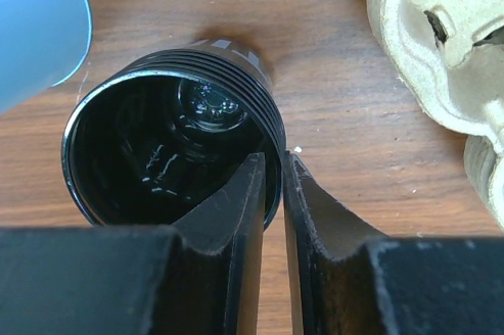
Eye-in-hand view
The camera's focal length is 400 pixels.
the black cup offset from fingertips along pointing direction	1.7 inches.
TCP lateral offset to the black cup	Left: 2.3 inches.
